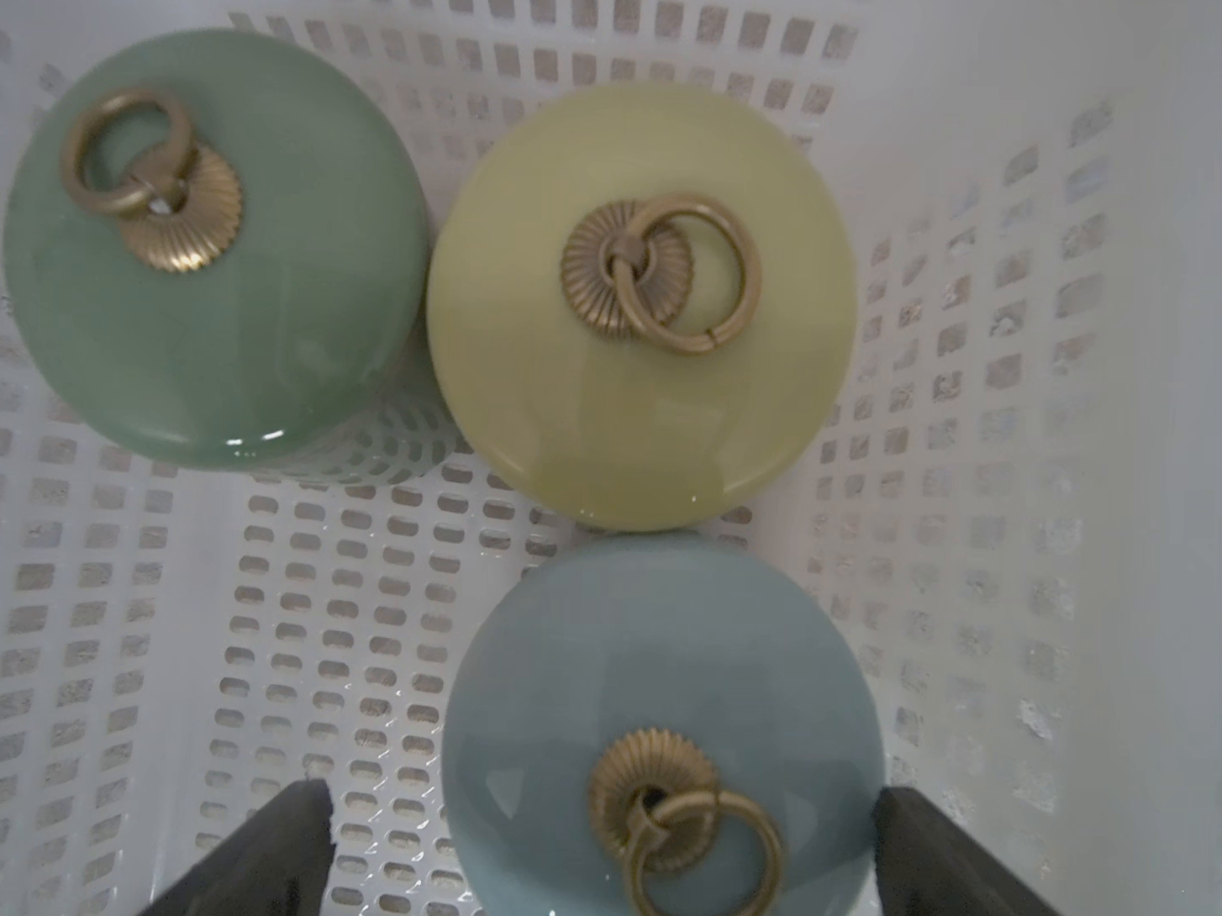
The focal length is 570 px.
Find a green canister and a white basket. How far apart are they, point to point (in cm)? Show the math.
Green canister: at (216, 244), depth ~ 10.0 cm
White basket: at (115, 639), depth ~ 17.4 cm
Difference in the image plane ~ 11.7 cm
Depth difference = 17.4 - 10.0 = 7.4 cm
Straight-line distance = sqrt(difference in the image plane**2 + depth difference**2) = sqrt(11.7**2 + 7.4**2) = 13.8 cm
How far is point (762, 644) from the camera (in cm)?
9.7
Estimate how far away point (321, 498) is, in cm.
19.8
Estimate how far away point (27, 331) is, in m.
0.11
